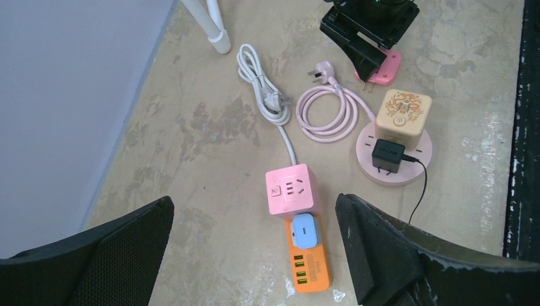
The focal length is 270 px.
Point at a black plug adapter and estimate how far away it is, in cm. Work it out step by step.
Position in the image: (387, 154)
Endpoints: (373, 150), (400, 160)
Size in pixels = √((400 − 373)² + (160 − 150)²) = 29 px
Real size ≈ 3.3 cm
Depth = focal length × real size ÷ size in pixels = 270 × 3.3 ÷ 29 = 30.7 cm
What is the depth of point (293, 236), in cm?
39.3
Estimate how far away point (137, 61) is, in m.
0.661
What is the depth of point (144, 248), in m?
0.109
